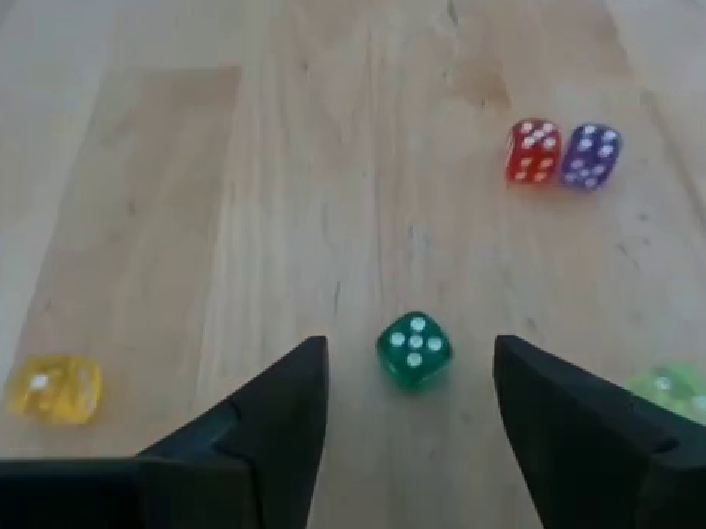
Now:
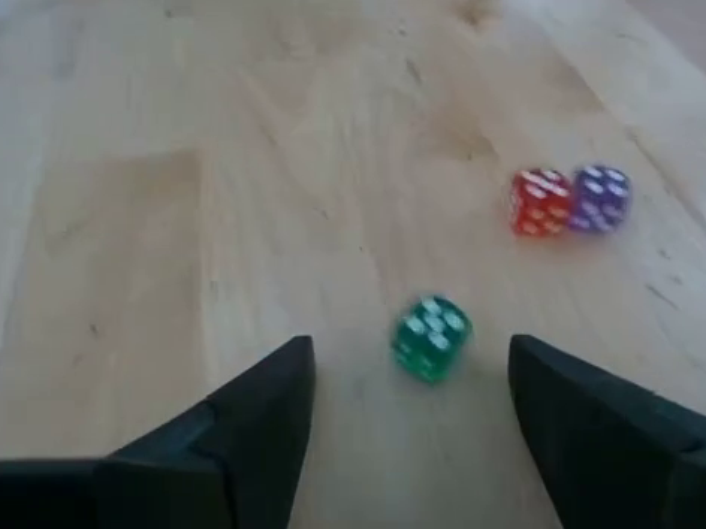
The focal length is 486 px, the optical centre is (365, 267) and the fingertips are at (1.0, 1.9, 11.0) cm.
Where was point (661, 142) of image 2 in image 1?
[674, 107]
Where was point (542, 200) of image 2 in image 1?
[529, 151]
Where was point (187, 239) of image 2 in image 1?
[216, 148]
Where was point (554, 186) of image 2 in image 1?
[544, 138]
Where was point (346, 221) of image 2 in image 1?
[358, 151]
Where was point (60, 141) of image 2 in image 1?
[121, 47]
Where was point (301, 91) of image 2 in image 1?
[341, 21]
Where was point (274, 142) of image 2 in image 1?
[306, 68]
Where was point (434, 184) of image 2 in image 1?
[444, 125]
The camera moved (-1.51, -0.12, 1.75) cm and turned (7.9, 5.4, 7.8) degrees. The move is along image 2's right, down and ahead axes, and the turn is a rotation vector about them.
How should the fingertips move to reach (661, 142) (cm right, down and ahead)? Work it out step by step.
Same point in image 1: (674, 107)
Lens distortion: small
Corrected for the turn = (674, 107) rotated by (-7.9, -5.4, -7.8) degrees = (585, 151)
Shift in x = 585 - 661 = -76 px
Pixels from centre = 585 - 365 = 220 px
Depth = (focal length · move right - pixels from centre · move ahead) / shift = (486 · (-1.51) - 220 · 1.75) / (-76) = (-733.86 - 385) / (-76) = -1118.86 / (-76) = 14.7 cm
Right of the camera = (x - centre x) · depth / focal length = (661 - 365) · 14.7 / 486 = 9.0 cm
Down from the camera = (y - centre y) · depth / focal length = (142 - 267) · 14.7 / 486 = -3.8 cm
Offset = (right, down, depth) - fingertips = (9.0, -3.8, 14.7) - (1.0, 1.9, 11.0) = (8.0, -5.7, 3.7) cm
Is that point where the fingertips would close? no
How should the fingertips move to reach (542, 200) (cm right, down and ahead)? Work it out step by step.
Same point in image 1: (529, 151)
Lens distortion: small
Corrected for the turn = (529, 151) rotated by (-7.9, -5.4, -7.8) degrees = (464, 205)
Shift in x = 464 - 542 = -78 px
Pixels from centre = 464 - 365 = 99 px
Depth = (focal length · move right - pixels from centre · move ahead) / shift = (486 · (-1.51) - 99 · 1.75) / (-78) = (-733.86 - 173.25) / (-78) = -907.11 / (-78) = 11.6 cm
Right of the camera = (x - centre x) · depth / focal length = (542 - 365) · 11.6 / 486 = 4.2 cm
Down from the camera = (y - centre y) · depth / focal length = (200 - 267) · 11.6 / 486 = -1.6 cm
Offset = (right, down, depth) - fingertips = (4.2, -1.6, 11.6) - (1.0, 1.9, 11.0) = (3.2, -3.5, 0.6) cm
Is that point where the fingertips would close? no
